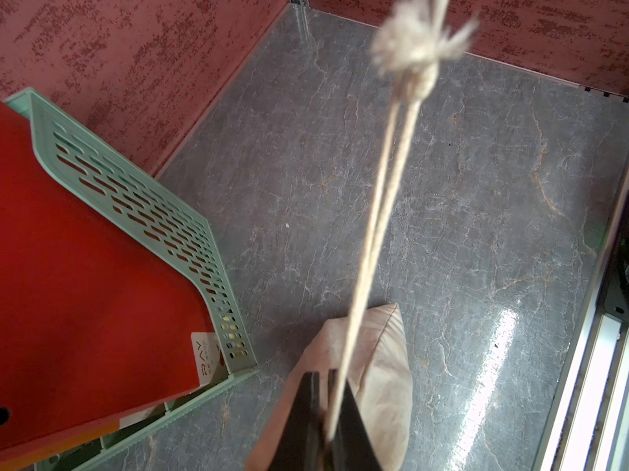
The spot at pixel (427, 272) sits 39.5 cm from the camera.
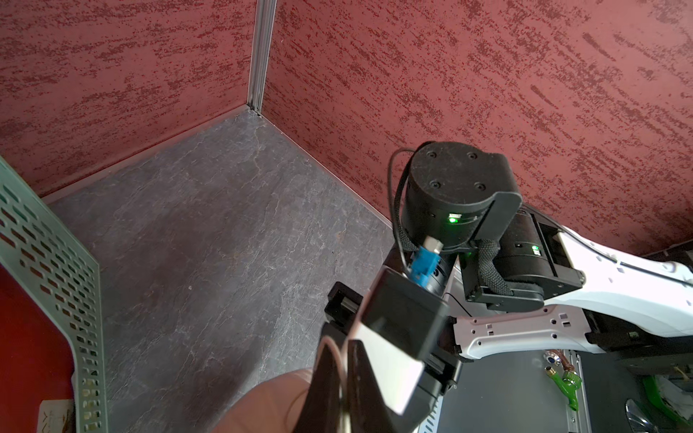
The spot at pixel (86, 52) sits 37.8 cm from the camera.
